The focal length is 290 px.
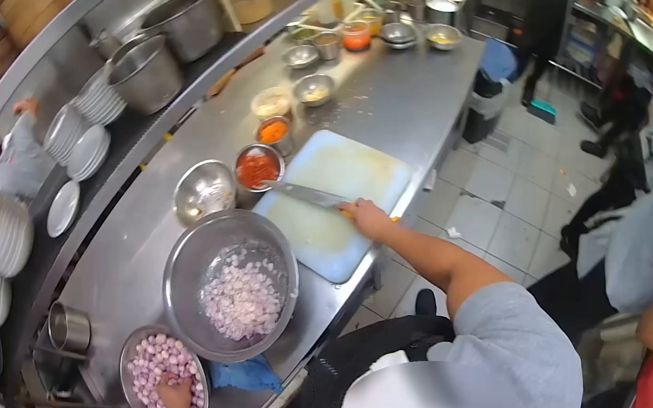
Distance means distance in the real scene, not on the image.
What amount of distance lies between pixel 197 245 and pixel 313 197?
0.35 meters

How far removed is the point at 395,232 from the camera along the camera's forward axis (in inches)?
22.24

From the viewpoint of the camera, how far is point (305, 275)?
0.73 metres

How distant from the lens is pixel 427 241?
486 mm

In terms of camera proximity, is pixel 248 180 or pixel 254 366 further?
pixel 248 180

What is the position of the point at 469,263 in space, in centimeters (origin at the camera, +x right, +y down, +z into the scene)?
(21.7, 9.6, 38.9)

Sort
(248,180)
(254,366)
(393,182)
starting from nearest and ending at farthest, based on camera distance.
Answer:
(254,366), (393,182), (248,180)

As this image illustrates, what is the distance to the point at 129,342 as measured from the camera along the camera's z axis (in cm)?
58.6

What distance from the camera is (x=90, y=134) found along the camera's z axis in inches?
14.45

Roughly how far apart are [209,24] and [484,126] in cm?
178.0

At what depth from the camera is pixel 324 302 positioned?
685mm

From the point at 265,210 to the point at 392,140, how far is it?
44.6cm

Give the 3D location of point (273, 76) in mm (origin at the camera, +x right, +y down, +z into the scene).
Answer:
(-235, -558, 1154)

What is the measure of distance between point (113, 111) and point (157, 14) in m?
0.22

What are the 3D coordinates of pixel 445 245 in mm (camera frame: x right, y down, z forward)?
(203, 75, 454)

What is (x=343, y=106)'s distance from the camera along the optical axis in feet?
3.13

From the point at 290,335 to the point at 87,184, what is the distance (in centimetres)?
59.2

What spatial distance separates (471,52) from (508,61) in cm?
44.6

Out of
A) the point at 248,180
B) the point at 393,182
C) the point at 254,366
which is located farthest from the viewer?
the point at 248,180

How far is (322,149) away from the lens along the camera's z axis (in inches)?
32.59

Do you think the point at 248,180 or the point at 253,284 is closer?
the point at 253,284

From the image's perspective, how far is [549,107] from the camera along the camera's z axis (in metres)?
1.57
